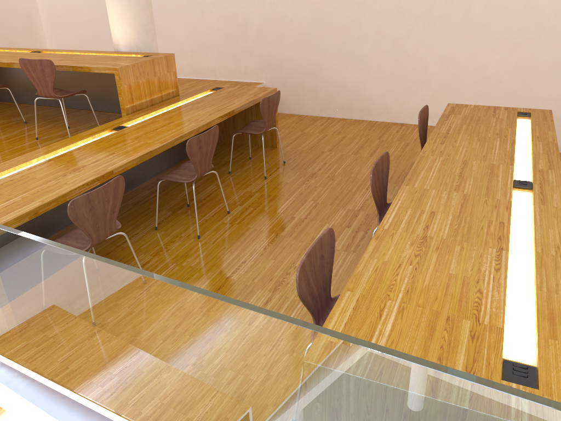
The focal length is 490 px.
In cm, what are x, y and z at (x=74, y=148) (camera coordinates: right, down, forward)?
(-141, -43, 332)

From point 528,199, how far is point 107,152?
2.48m

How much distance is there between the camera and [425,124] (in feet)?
11.9

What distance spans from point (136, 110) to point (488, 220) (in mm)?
3046

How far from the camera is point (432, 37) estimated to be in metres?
5.14

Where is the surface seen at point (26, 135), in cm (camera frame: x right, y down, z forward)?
(-230, -68, 440)

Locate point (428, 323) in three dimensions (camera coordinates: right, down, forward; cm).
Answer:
(47, 36, 153)

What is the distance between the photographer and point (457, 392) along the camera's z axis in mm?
1122

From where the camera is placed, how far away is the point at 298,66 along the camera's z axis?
5.88 m

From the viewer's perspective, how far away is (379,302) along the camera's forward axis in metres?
1.63

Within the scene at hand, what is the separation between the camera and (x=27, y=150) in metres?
3.99

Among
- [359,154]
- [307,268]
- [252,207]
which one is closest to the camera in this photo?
[307,268]

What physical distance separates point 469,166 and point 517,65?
2.86 m

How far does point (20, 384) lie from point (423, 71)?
473 cm

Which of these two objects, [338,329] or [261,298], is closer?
[338,329]

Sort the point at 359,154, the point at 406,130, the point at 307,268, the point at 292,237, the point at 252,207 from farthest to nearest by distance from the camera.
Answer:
1. the point at 406,130
2. the point at 359,154
3. the point at 252,207
4. the point at 292,237
5. the point at 307,268

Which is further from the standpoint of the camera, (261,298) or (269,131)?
(269,131)

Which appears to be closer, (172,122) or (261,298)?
(261,298)

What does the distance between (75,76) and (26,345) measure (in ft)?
11.9

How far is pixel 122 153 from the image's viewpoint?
10.2ft

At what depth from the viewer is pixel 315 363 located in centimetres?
131

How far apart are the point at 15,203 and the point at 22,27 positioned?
226 inches

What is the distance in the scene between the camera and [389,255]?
1.90 meters
